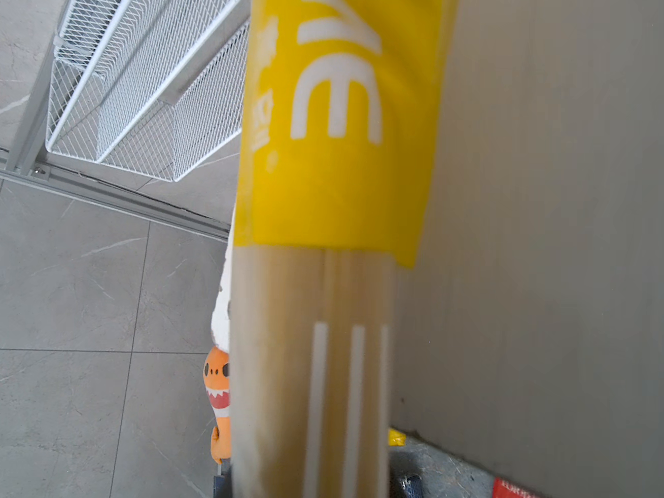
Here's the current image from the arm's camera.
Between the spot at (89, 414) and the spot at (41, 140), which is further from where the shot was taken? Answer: the spot at (89, 414)
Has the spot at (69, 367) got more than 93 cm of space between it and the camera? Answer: nope
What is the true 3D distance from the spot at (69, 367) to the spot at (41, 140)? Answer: 36.7 cm
